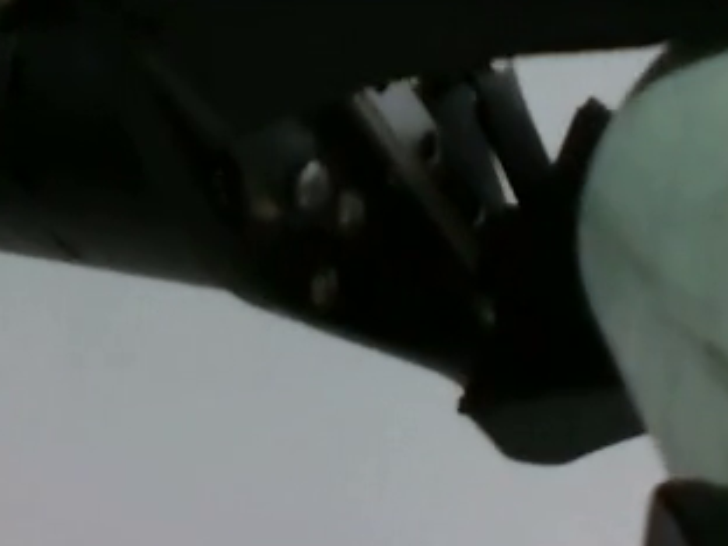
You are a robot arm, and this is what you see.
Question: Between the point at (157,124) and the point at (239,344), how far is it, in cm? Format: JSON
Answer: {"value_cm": 50.2}

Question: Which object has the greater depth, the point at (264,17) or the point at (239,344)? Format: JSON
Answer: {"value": "point at (239,344)"}

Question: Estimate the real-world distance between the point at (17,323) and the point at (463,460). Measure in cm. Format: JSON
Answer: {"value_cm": 23.0}

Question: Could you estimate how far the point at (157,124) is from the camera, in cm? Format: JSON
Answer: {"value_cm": 18.5}

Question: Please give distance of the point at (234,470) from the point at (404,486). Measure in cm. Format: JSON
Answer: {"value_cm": 8.4}

